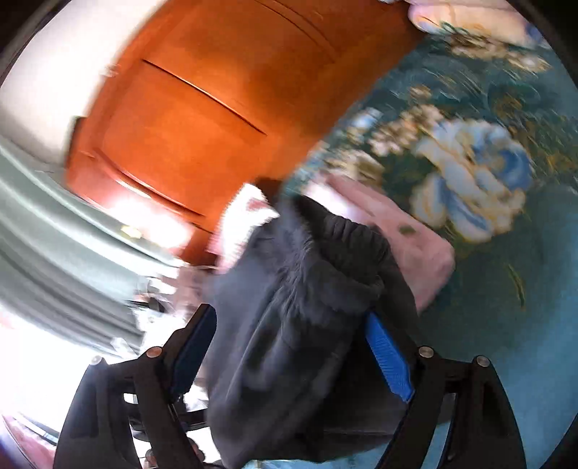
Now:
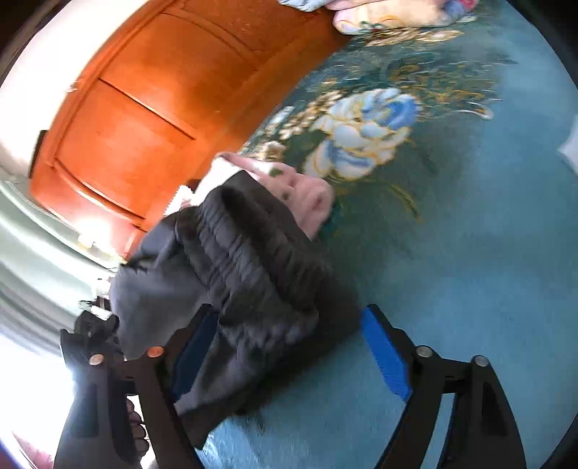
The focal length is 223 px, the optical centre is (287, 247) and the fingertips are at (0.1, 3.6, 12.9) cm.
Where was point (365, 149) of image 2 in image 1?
[481, 206]
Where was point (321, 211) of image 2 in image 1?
[442, 276]
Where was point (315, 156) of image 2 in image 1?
[425, 194]
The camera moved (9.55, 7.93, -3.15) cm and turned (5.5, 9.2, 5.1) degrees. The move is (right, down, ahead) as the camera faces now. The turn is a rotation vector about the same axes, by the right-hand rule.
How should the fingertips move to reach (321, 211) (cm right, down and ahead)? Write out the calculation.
Same point in image 1: (442, 276)
Lens distortion: too large to triangulate
Depth by eye ≈ 22.2 cm
Right of the camera = (x - centre x) × depth / focal length = (321 - 287) × 22.2 / 223 = 3.4 cm
Down from the camera = (y - centre y) × depth / focal length = (211 - 247) × 22.2 / 223 = -3.6 cm
From the fingertips = (right, down, depth) - fingertips = (3.4, -3.6, 22.2) - (0.1, 3.6, 12.9) = (3.3, -7.2, 9.3) cm
Would closing now pinch that exact spot? no
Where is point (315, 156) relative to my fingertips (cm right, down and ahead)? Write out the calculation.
Same point in image 1: (425, 194)
Lens distortion: too large to triangulate
Depth by eye ≈ 32.3 cm
Right of the camera ≈ 4.3 cm
Down from the camera ≈ -14.1 cm
From the fingertips = (right, down, depth) - fingertips = (4.3, -14.1, 32.3) - (0.1, 3.6, 12.9) = (4.2, -17.7, 19.4) cm
Would closing now pinch that exact spot? no
